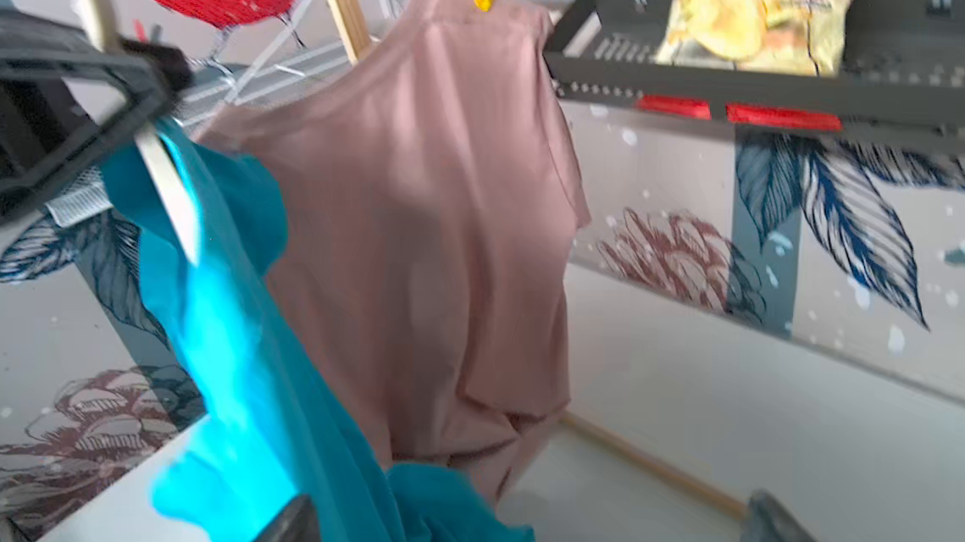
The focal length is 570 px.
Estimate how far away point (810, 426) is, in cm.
61.0
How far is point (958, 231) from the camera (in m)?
0.585
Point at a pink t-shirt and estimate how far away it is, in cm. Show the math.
Location: (423, 164)
Edges: (353, 70), (569, 397)
Apparent size = √((569 − 353)² + (397 − 70)²) = 392 px
True size ≈ 40.5 cm
Distance = focal length × true size / apparent size = 570 × 40.5 / 392 = 58.9 cm
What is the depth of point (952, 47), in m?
0.460
